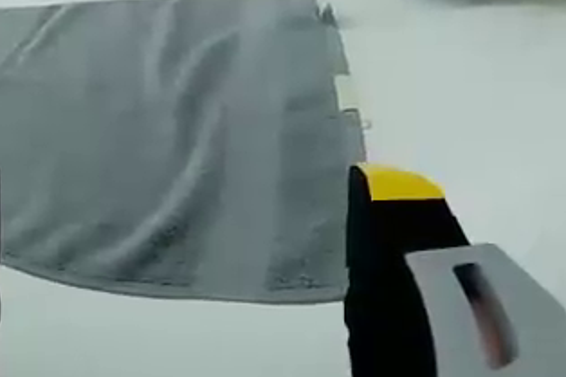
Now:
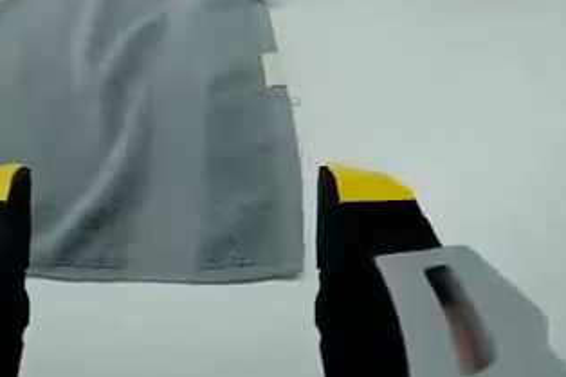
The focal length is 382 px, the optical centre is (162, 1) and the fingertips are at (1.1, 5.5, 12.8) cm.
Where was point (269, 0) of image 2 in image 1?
[340, 22]
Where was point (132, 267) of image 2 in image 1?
[201, 285]
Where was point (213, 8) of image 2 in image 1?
[286, 28]
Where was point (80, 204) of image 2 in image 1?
[151, 220]
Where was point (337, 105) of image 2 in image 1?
[407, 130]
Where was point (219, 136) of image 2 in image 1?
[292, 158]
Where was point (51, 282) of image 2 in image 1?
[116, 296]
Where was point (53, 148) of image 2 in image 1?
[122, 161]
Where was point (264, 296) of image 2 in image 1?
[327, 316]
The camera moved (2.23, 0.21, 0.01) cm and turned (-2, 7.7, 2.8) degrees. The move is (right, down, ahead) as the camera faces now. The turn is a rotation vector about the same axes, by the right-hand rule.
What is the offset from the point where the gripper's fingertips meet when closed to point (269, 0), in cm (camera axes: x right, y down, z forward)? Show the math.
Same point in image 1: (340, 22)
Lens distortion: too large to triangulate
Depth: about 37.0 cm
Right of the camera: about 10.6 cm
Down from the camera: about -0.1 cm
From the fingertips = (right, down, depth) - fingertips = (10.6, -0.1, 37.0) - (1.1, 5.5, 12.8) = (9.5, -5.6, 24.2) cm
Would the fingertips close on that exact spot? no
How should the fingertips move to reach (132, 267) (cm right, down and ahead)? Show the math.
Same point in image 1: (201, 285)
Lens distortion: too large to triangulate
Depth: about 17.5 cm
Right of the camera: about -1.7 cm
Down from the camera: about 14.9 cm
From the fingertips = (right, down, depth) - fingertips = (-1.7, 14.9, 17.5) - (1.1, 5.5, 12.8) = (-2.8, 9.4, 4.7) cm
Would the fingertips close on that exact spot? no
